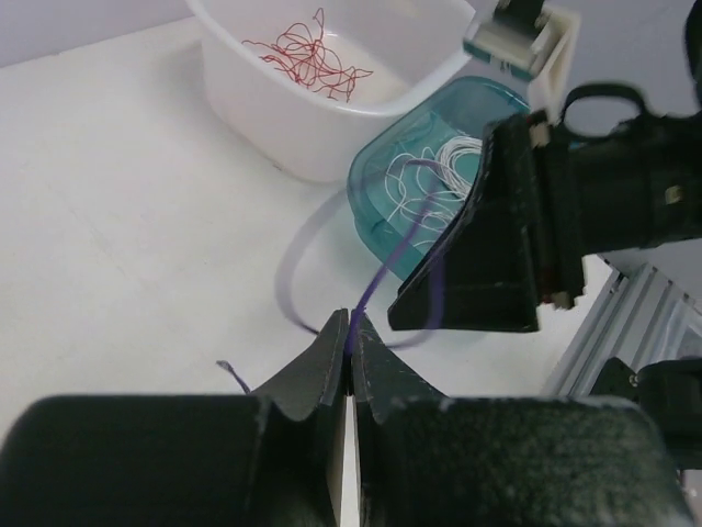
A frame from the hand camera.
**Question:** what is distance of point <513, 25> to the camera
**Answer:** 0.19 metres.

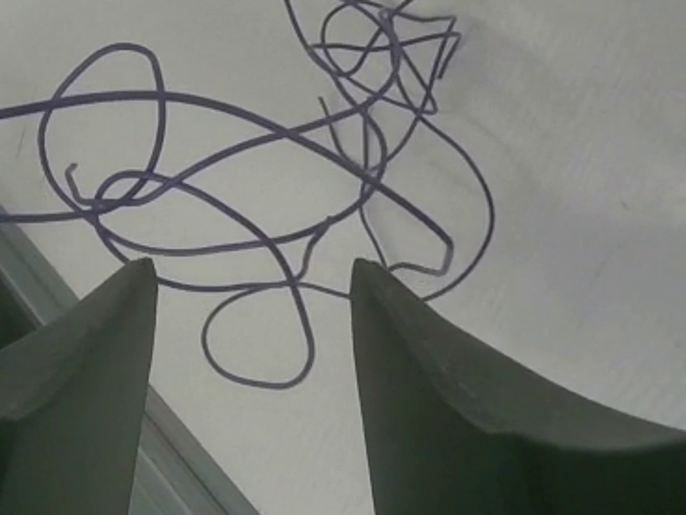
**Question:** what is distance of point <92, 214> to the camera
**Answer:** 0.45 metres.

